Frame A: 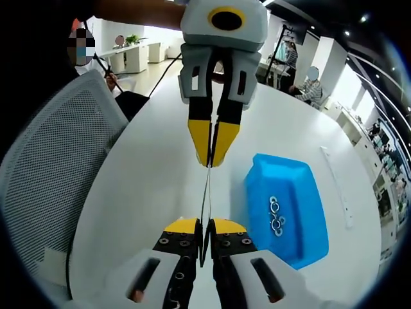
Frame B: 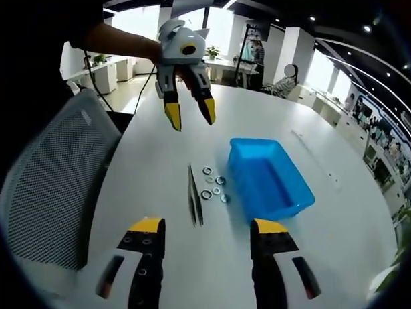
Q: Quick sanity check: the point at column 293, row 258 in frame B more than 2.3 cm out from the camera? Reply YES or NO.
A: YES
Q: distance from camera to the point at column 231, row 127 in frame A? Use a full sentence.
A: Measured from the camera, the point at column 231, row 127 in frame A is 12.3 cm away.
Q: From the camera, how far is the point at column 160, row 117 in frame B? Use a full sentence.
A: The scene depth at the point at column 160, row 117 in frame B is 40.5 cm.
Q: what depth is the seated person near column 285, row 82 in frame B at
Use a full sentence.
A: The z-distance from the camera to the seated person near column 285, row 82 in frame B is 172.0 cm.
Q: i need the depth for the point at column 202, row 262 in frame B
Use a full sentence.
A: The distance from the camera to the point at column 202, row 262 in frame B is 14.9 cm.
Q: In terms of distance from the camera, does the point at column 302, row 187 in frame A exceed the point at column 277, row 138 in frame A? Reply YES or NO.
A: NO
